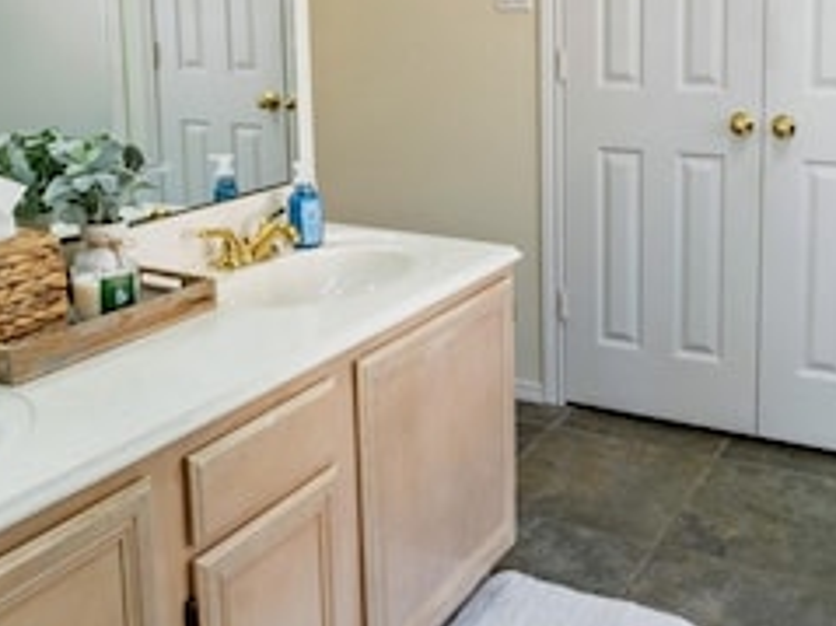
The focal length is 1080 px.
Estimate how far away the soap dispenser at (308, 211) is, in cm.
237.9
